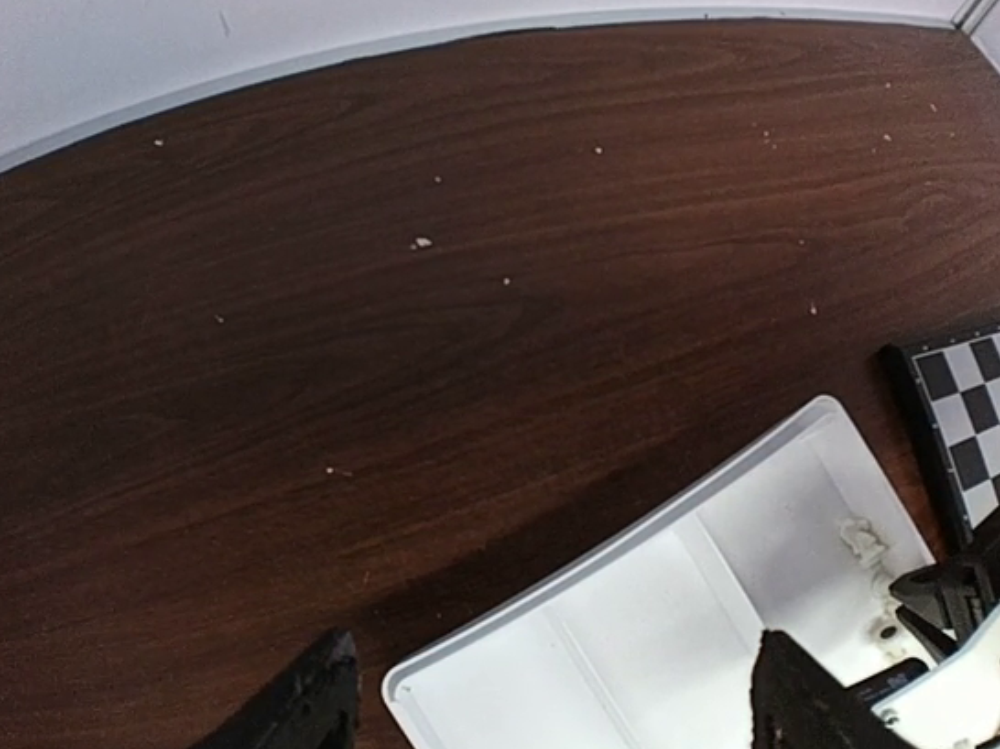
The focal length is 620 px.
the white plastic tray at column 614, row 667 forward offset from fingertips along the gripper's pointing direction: 123 millimetres
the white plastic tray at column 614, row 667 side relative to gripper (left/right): right
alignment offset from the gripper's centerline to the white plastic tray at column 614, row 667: 29 millimetres to the right, then 170 millimetres down
